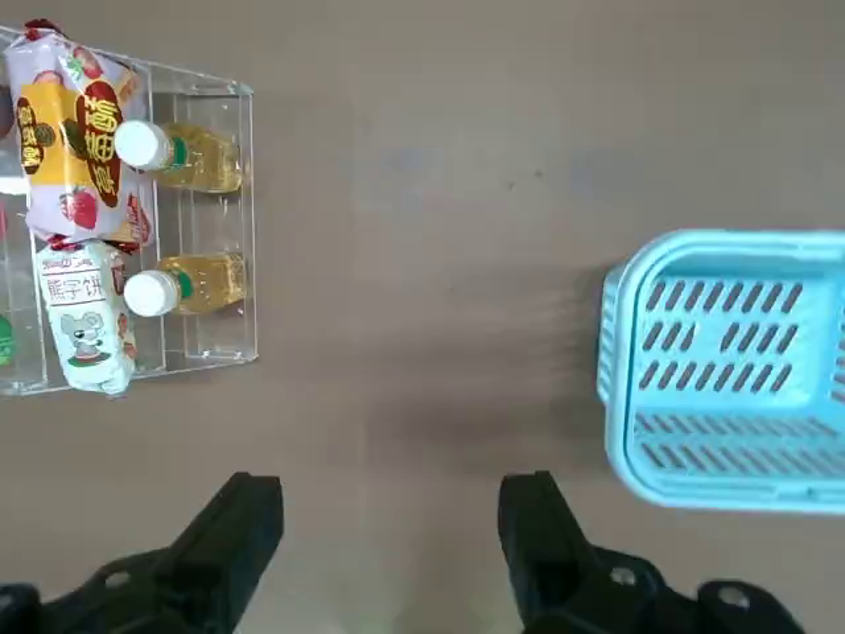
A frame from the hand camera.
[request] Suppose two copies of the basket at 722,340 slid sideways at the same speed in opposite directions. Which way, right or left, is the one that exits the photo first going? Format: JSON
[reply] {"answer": "right"}
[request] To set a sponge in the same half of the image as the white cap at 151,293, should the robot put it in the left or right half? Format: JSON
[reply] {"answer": "left"}
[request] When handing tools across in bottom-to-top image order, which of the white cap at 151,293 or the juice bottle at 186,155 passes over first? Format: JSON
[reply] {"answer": "the white cap"}
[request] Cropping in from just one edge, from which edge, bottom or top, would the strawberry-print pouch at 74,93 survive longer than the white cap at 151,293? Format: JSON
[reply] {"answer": "bottom"}
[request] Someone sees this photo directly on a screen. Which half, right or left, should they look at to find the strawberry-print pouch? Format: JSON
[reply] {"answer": "left"}
